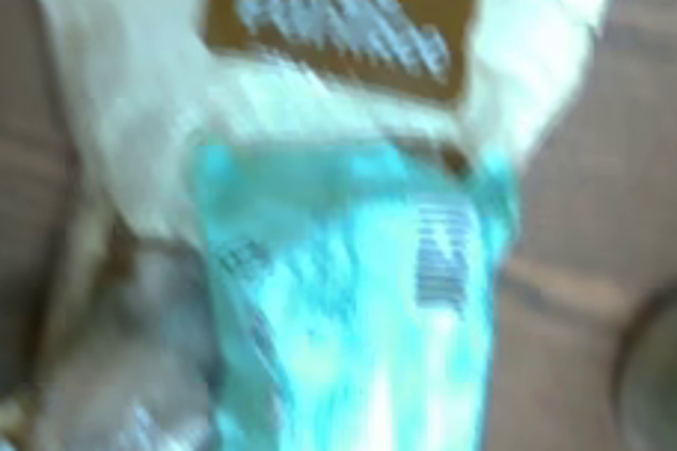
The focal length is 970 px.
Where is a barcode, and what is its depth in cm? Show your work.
Pixel: (446, 218)
Edge pixels: (440, 302), (446, 202)
Apparent size = √((446 − 440)² + (302 − 202)²) = 100 px
Physical size ≈ 2.4 cm
Depth = focal length × physical size ÷ apparent size = 970 × 2.4 ÷ 100 = 23.3 cm
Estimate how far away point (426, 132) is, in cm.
23.7
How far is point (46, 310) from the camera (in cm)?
26.9
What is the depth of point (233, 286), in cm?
21.4
